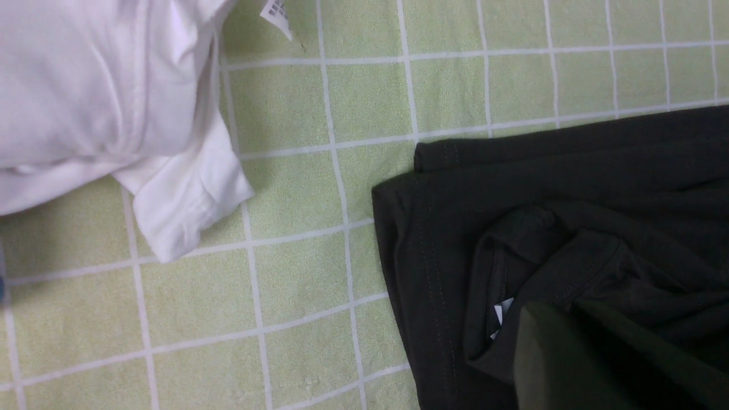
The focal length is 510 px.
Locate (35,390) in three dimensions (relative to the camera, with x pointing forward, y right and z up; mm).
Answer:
(204, -131, -71)

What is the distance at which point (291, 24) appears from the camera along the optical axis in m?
0.236

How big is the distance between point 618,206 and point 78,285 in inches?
11.19

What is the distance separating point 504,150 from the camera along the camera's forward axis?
11.05 inches

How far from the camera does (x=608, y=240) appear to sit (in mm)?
275

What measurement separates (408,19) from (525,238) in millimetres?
130

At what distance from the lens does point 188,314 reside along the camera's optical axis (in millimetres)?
225

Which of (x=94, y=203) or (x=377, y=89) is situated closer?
(x=94, y=203)

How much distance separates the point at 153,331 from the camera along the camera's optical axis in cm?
22.0

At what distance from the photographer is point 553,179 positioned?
29.0cm

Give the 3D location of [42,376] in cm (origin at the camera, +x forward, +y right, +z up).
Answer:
(20.5, -12.8, -6.6)

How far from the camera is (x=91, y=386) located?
212 mm

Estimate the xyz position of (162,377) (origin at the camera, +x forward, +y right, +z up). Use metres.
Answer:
(0.222, -0.087, -0.071)

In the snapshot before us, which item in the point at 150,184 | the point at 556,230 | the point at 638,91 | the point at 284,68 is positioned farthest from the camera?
the point at 638,91

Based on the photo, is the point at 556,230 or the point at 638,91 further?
the point at 638,91

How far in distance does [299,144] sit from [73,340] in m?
0.125

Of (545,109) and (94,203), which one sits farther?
(545,109)

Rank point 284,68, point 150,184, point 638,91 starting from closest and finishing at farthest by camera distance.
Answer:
point 150,184 < point 284,68 < point 638,91

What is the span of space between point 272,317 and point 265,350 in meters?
0.016

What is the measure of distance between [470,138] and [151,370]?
18.9 cm

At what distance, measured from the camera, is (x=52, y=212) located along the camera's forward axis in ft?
0.667

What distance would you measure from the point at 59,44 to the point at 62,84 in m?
0.011

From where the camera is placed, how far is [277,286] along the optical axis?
0.785 feet
